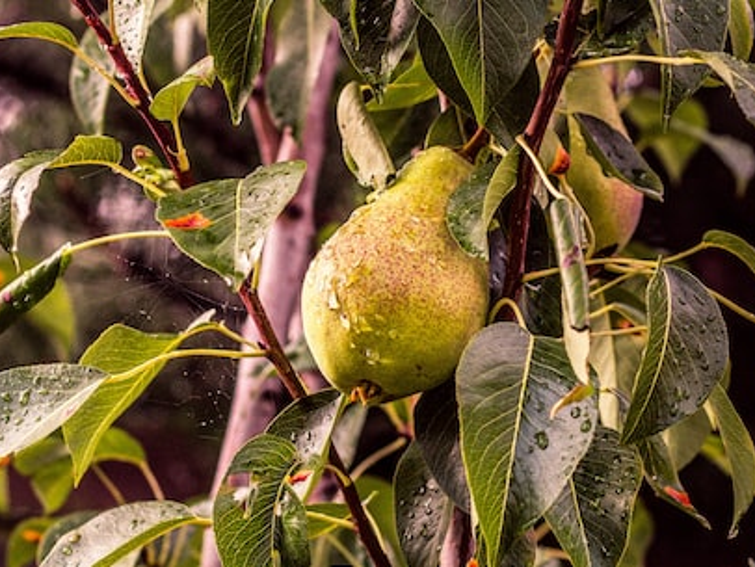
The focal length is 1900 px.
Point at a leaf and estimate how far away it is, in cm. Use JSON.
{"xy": [517, 428], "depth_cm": 64.1}
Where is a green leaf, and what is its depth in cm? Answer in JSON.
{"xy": [675, 354], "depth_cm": 67.6}
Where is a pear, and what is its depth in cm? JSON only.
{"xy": [397, 289], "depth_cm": 68.5}
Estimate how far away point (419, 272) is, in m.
0.691
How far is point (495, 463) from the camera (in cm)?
63.3
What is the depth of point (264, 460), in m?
0.699
